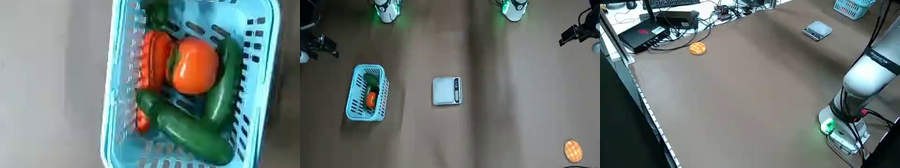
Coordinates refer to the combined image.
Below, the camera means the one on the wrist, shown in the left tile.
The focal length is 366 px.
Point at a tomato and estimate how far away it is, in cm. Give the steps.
Location: (193, 68)
Edges: (191, 94), (202, 40)
Apparent span = sqrt((202 - 191)^2 + (94 - 40)^2) = 55 px
Real span ≈ 8.0 cm
Distance = focal length * real span / apparent span = 366 * 8.0 / 55 = 53.2 cm
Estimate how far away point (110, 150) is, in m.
0.459
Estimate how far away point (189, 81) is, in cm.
51.6
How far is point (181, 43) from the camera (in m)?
0.527
